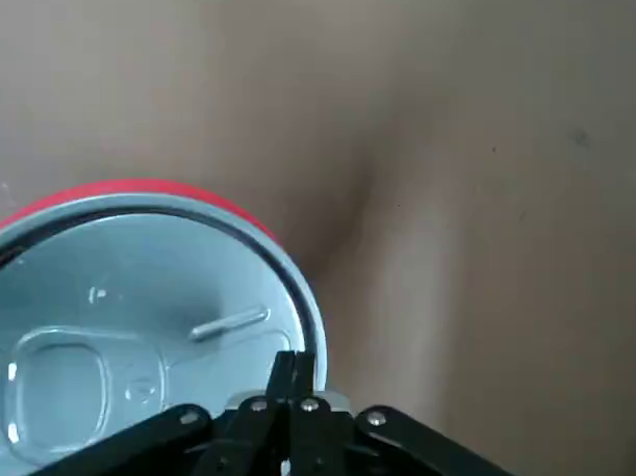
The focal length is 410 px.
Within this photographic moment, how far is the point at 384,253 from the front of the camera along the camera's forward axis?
0.438 m

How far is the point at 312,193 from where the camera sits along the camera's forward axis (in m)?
0.404

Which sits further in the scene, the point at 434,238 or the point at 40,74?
the point at 434,238

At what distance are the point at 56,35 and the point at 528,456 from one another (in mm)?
706

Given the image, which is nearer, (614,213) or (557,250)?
(557,250)

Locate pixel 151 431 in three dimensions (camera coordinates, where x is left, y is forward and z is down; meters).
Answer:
(0.040, 0.096, 0.047)

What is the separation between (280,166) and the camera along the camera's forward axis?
0.391m

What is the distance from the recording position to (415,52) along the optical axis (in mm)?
437

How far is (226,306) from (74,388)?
0.073 meters

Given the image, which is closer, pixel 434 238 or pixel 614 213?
pixel 434 238

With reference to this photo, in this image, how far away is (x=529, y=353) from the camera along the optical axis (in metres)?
0.527

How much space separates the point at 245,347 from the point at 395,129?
31.9cm

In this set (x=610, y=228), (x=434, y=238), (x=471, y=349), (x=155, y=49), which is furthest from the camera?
(x=610, y=228)

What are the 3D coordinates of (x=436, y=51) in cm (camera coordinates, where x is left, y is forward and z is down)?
(-13.1, 44.6, -20.7)

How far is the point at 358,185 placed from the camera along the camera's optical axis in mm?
422

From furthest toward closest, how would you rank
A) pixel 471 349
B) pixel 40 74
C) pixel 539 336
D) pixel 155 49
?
pixel 539 336 → pixel 471 349 → pixel 155 49 → pixel 40 74

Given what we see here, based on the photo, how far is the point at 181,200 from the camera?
15.9 cm

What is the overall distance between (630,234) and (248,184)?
1.864ft

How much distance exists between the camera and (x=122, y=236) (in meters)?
0.163

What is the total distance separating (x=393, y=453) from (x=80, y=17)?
1.255 feet

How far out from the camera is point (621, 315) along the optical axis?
59.5cm

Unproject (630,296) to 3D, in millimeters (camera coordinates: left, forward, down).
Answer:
(-469, 600, 88)

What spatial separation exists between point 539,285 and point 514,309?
0.051 m
